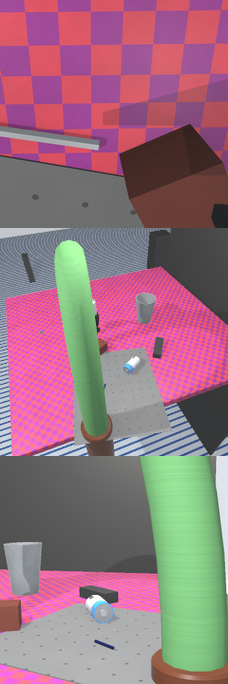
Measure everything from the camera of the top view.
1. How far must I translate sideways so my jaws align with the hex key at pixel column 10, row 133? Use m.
About 0.041 m to the left.
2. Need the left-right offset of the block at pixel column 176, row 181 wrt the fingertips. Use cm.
3.9 cm to the right, approximately.
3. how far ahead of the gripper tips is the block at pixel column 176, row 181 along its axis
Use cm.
2.3 cm more.
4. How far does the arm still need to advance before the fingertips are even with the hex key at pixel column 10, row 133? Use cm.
It's 5.6 cm.
